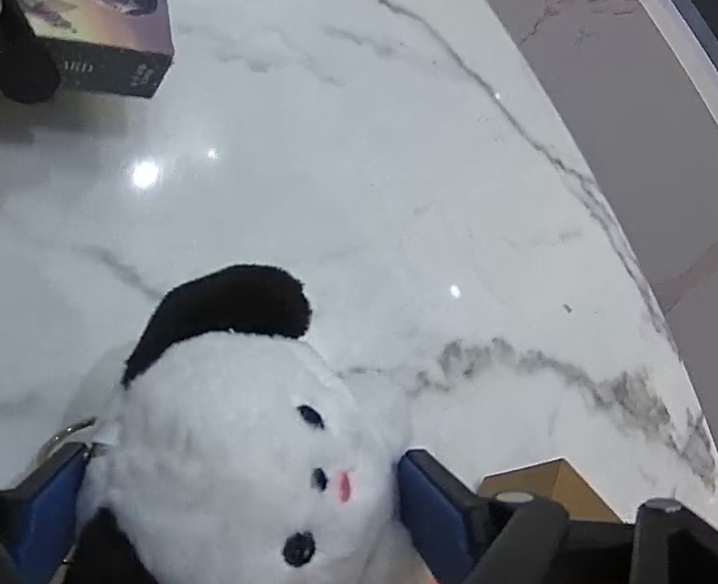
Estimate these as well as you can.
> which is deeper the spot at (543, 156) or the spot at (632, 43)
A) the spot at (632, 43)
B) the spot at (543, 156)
A
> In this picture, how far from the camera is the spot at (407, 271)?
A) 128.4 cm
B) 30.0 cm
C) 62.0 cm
B
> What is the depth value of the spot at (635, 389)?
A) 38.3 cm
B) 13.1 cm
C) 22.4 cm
A
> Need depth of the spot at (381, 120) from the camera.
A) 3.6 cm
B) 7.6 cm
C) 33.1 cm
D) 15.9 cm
C
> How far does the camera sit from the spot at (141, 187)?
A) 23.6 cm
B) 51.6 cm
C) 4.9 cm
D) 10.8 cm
A
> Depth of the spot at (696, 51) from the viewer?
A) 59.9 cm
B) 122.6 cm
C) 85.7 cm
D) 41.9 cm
B
